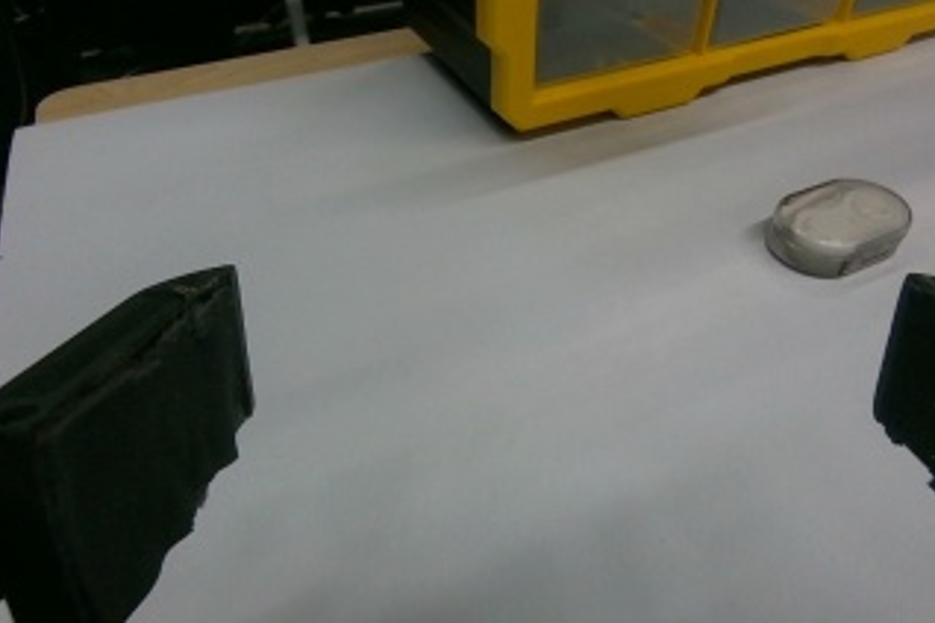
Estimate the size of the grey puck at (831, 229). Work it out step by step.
Actual size ≈ 6.6 cm
Edges: (767, 251), (907, 204)
Apparent size = √((907 − 767)² + (251 − 204)²) = 148 px
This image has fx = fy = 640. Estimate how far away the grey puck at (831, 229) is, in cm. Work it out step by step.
Distance = focal length × actual size ÷ apparent size = 640 × 6.6 ÷ 148 = 28.5 cm
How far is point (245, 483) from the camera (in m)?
0.197
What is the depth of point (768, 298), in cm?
26.1
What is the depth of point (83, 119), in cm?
36.9
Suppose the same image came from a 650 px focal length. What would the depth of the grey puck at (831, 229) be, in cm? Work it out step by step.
Distance = focal length × actual size ÷ apparent size = 650 × 6.6 ÷ 148 = 29.0 cm
